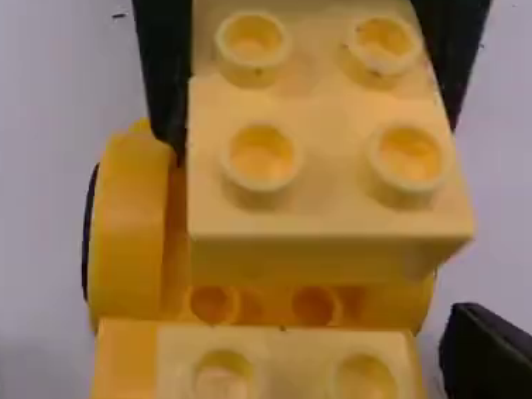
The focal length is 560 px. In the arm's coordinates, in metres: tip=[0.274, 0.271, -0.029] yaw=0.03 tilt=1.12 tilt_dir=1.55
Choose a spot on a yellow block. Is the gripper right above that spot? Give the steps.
Yellow block: pixel (321, 93)
Going straight down, the gripper lands at: (213, 337)
Gap right in the picture ≈ 0.009 m
Gap up in the picture ≈ 0.016 m
Picture right, in the arm's axes = (cos(yaw), sin(yaw)) = (cos(0.03), sin(0.03)) = (1.000, 0.030)
Picture up, in the arm's axes = (-sin(yaw), cos(yaw)) = (-0.030, 1.000)
Move = gap right × picture right + gap up × picture up = 0.009 × (1.000, 0.030) + 0.016 × (-0.030, 1.000) = (0.009, 0.016) m
Target = tip + move = (0.274, 0.271) + (0.009, 0.016) = (0.283, 0.287) m
Length of the move = √(0.009² + 0.016²) = 0.018 m
Lined up (within 0.02 m)? 0.018 < 0.02, so yes
